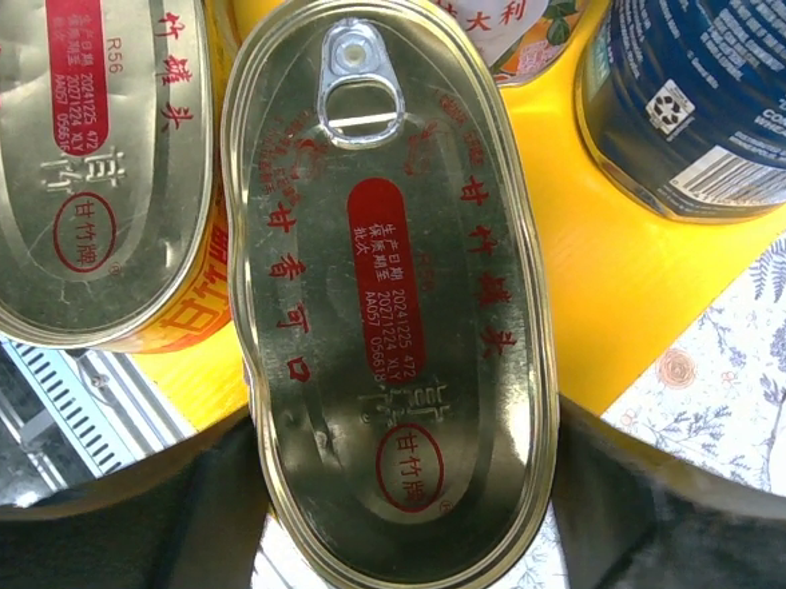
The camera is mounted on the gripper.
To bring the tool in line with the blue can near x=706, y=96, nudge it right.
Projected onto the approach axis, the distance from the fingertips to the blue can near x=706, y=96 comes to 32 millimeters.
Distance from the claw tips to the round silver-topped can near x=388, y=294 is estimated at 51 millimeters.
